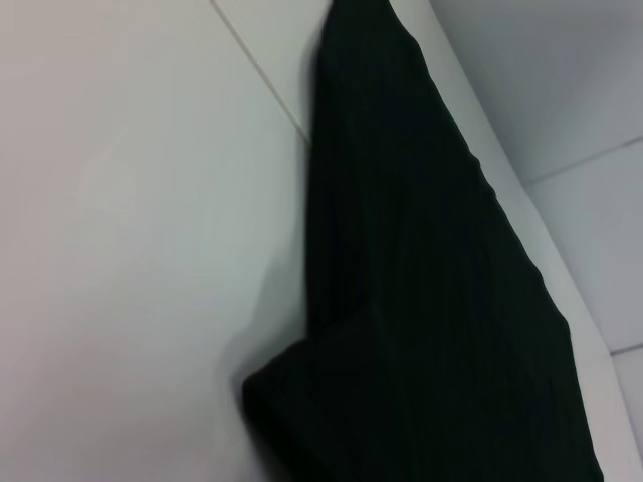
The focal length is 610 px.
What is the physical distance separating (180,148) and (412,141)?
287mm

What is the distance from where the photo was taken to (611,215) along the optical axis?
97.2cm

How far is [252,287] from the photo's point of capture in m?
0.219

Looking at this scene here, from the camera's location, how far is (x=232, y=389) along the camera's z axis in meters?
0.190

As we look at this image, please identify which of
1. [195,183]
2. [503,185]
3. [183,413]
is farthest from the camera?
[503,185]

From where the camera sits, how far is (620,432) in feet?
2.798

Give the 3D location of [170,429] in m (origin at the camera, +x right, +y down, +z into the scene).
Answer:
(-0.038, 0.049, 0.163)

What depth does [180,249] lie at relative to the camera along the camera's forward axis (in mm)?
192

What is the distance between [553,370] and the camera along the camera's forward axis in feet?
1.938

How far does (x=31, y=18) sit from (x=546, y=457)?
1.454ft

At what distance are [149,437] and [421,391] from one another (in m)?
0.179

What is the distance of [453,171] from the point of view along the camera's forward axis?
544 mm

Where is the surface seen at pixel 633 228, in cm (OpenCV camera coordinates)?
(50.0, -2.6, 97.1)

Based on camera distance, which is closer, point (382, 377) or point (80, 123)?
point (80, 123)

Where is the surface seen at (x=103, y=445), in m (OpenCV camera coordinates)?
(-0.049, 0.047, 0.144)

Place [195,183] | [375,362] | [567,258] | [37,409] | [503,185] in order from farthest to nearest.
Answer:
1. [567,258]
2. [503,185]
3. [375,362]
4. [195,183]
5. [37,409]

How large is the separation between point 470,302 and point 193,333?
0.985ft

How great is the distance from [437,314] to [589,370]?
0.543 metres

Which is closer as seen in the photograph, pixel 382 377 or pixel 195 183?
pixel 195 183

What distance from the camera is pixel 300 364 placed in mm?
222

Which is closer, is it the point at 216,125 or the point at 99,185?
the point at 99,185

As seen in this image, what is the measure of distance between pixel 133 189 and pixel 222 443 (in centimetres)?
7.9

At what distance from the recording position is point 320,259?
0.898 feet
